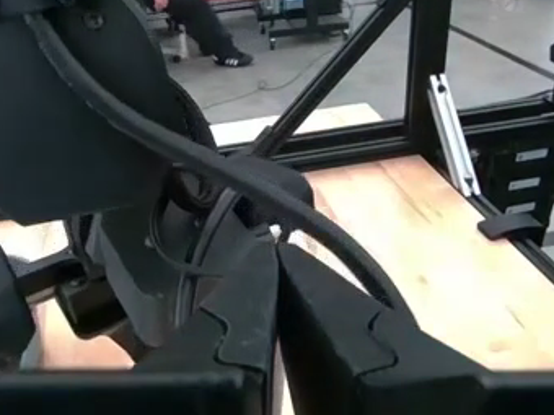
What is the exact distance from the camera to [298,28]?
4025 millimetres

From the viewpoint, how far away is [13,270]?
0.741 ft

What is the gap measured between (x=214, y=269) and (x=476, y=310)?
0.353 meters

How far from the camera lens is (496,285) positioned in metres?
0.499

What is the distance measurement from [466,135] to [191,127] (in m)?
0.617

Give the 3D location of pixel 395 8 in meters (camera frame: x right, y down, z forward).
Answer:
(0.133, -0.227, 0.602)

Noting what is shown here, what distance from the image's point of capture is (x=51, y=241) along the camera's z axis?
57.7 cm

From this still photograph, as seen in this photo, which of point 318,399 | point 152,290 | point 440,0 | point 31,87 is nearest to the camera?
point 318,399

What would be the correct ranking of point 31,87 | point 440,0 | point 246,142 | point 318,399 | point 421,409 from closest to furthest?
1. point 421,409
2. point 318,399
3. point 31,87
4. point 440,0
5. point 246,142

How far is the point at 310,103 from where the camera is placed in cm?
63.7

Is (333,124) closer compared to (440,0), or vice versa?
(440,0)

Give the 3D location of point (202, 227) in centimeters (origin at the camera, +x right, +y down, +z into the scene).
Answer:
(-2.7, 0.7, 18.9)

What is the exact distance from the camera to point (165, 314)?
0.620 feet

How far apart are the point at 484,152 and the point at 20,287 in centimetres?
64.6

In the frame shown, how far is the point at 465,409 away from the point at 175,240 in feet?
0.514

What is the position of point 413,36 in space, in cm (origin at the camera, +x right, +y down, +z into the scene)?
(16.1, -20.4, 63.4)

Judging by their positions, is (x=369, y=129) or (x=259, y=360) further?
(x=369, y=129)

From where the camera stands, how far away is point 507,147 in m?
0.728

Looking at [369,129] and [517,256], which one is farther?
[369,129]

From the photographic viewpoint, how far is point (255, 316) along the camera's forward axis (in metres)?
0.074

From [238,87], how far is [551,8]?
2.680 meters

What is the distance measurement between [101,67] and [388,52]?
12.591ft

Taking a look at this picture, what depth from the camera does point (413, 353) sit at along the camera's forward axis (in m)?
0.065
